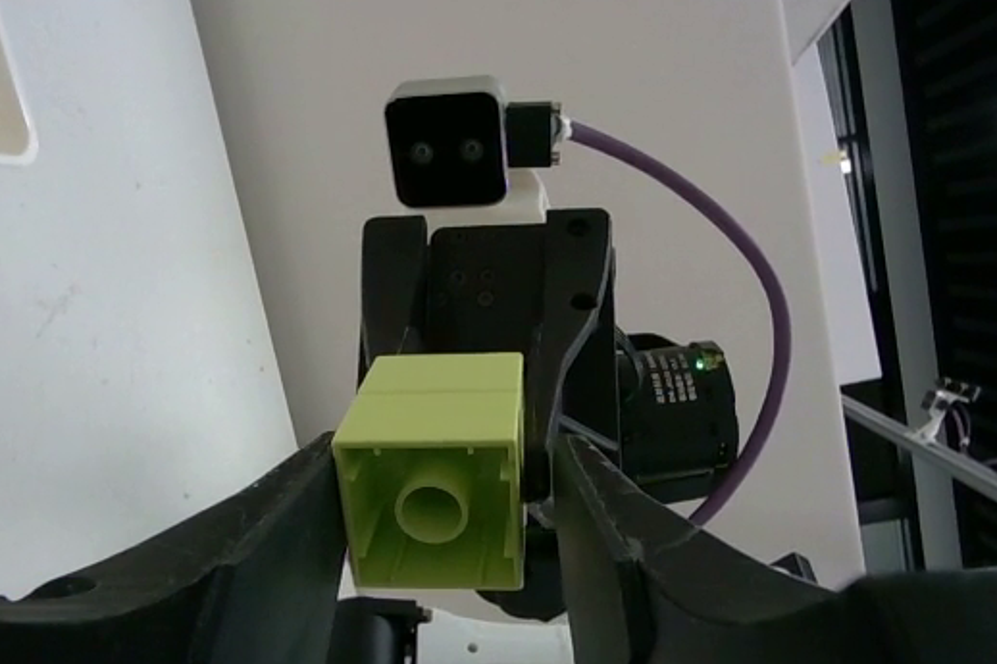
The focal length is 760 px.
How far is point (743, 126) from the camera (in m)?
0.710
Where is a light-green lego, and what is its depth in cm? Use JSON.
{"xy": [426, 447], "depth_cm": 12.5}
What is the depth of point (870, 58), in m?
3.730
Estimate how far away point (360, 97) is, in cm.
72.8
